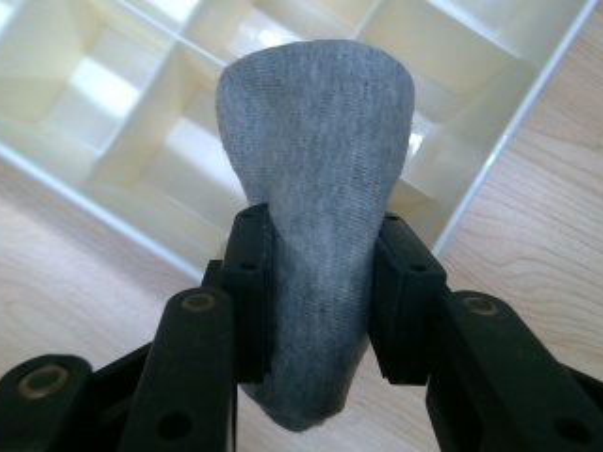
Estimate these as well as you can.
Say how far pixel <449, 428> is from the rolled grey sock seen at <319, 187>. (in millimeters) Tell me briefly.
Straight-line distance, pixel <449, 428> to the rolled grey sock seen at <319, 187>: 48 millimeters.
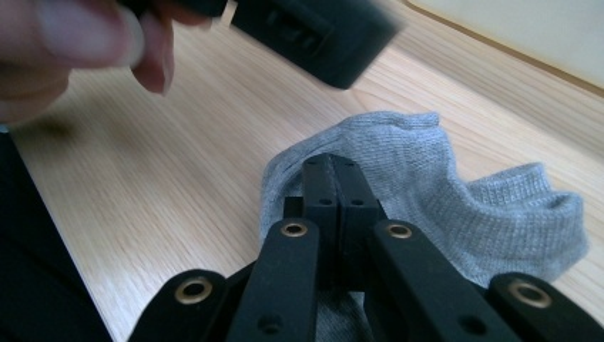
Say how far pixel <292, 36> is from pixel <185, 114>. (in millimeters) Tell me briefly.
Straight-line distance, pixel <292, 36> to pixel <185, 114>: 89 millimeters.
